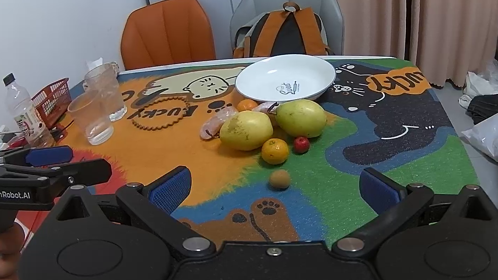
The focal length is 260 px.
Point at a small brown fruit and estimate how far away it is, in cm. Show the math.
Pixel: (279, 179)
Endpoints: (268, 179), (291, 179)
Size in the image = 291 - 268 = 23 px
Actual size ~ 2.9 cm
Distance from the camera = focal length * actual size / size in the image = 260 * 2.9 / 23 = 32.8 cm
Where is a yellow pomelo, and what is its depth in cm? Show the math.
Pixel: (245, 130)
Endpoints: (219, 131), (273, 131)
Size in the image = 273 - 219 = 54 px
Actual size ~ 8.1 cm
Distance from the camera = focal length * actual size / size in the image = 260 * 8.1 / 54 = 39.0 cm
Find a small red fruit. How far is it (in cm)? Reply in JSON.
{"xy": [301, 144], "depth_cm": 38.6}
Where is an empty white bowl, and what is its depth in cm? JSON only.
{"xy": [286, 82], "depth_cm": 57.3}
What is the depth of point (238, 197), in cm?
33.8
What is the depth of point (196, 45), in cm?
122.2
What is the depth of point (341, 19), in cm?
90.1
